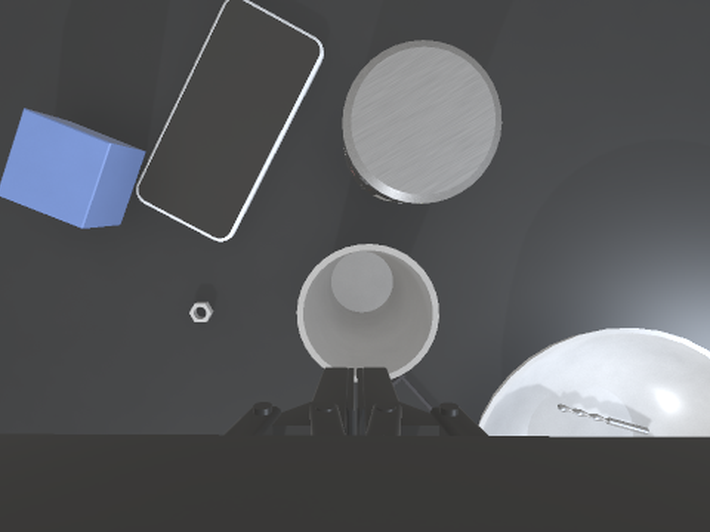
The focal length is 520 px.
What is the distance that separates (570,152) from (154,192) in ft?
0.906

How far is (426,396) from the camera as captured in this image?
0.371 metres

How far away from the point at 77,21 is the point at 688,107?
403mm

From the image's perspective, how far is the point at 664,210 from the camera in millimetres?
357

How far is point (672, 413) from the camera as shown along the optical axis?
35.9 cm

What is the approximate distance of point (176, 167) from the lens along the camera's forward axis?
13.42 inches

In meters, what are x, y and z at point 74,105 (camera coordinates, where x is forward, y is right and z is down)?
(0.343, -0.185, -0.106)

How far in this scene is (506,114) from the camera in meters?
0.348

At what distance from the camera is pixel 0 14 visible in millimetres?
335

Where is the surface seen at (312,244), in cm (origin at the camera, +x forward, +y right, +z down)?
(35.7, -2.9, -1.5)

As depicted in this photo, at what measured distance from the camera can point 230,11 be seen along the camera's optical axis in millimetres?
329

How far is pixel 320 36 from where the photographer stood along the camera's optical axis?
340 mm

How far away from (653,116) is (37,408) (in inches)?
18.38

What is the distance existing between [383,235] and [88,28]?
0.235m
